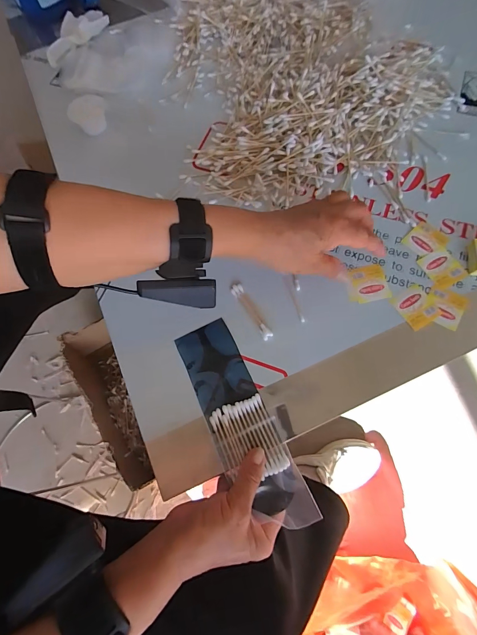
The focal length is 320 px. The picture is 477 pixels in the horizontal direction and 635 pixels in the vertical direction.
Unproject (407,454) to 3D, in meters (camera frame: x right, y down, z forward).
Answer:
(0.383, 0.310, 0.731)

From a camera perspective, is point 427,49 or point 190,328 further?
point 427,49

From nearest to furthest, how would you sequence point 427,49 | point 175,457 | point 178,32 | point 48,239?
point 48,239
point 175,457
point 427,49
point 178,32

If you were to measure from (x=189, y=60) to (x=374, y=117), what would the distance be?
11.85 inches

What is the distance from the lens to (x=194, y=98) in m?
0.486

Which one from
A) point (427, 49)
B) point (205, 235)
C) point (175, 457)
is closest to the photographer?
point (205, 235)

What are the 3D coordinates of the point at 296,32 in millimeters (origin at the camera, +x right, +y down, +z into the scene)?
(90, -437, 495)

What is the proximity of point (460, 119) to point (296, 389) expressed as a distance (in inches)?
17.25

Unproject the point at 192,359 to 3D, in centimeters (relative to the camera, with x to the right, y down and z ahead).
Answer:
(-5.0, 4.7, 35.4)

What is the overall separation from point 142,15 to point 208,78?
19.3cm

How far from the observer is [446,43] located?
49.3cm

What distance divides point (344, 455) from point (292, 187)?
544 millimetres

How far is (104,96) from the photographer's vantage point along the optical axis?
48.4 cm

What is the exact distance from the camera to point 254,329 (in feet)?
1.192

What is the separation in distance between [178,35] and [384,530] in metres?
1.006

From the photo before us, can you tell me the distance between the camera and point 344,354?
345 mm

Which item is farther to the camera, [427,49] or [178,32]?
[178,32]

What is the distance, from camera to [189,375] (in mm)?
350

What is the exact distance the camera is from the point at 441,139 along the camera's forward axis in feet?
1.411

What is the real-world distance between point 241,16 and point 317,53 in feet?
0.463

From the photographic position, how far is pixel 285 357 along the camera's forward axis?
348mm

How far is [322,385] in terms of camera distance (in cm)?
33.4

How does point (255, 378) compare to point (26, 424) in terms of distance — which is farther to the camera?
point (26, 424)
